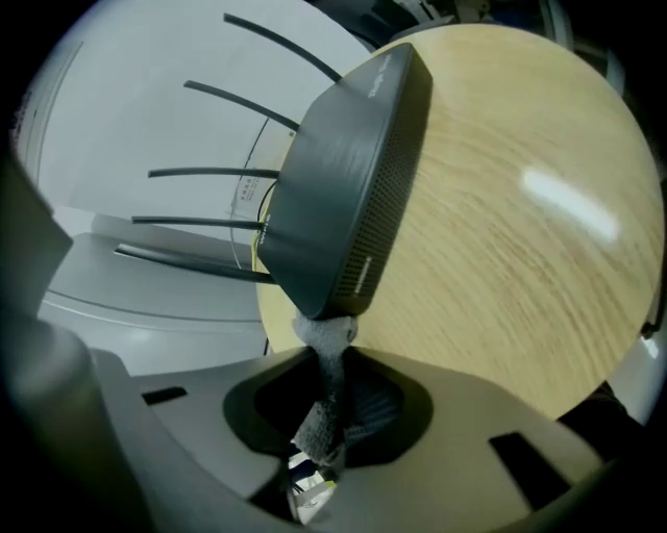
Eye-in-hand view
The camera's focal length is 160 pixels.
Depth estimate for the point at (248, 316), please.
Around 35.3 cm.
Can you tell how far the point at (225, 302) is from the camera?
Estimated at 37.2 cm.
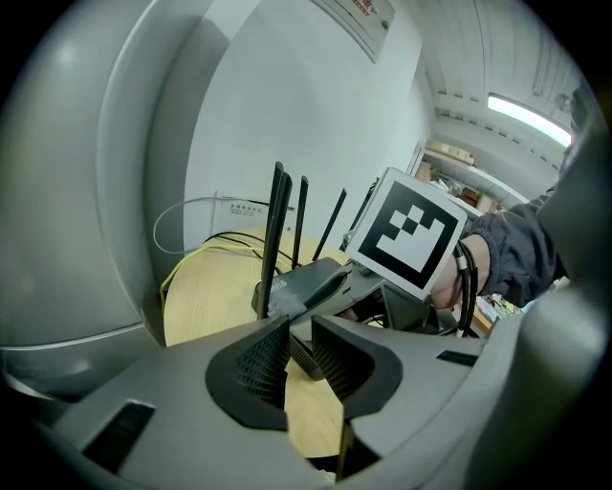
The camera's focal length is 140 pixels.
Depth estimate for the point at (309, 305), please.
Around 17.8 cm.
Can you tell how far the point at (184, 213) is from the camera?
Estimated at 37.1 cm.
